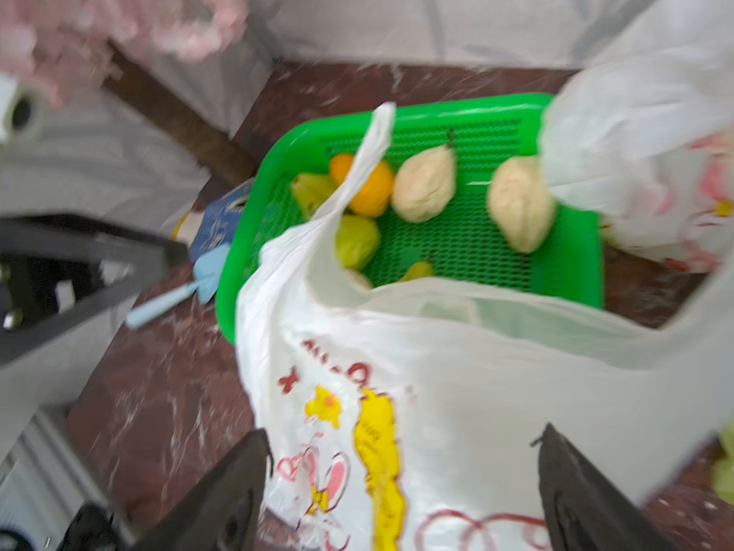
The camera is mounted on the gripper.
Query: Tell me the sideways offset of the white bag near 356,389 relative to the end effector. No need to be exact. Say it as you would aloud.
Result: twenty-seven millimetres left
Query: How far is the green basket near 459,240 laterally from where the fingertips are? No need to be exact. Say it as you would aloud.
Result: sixty-seven millimetres right
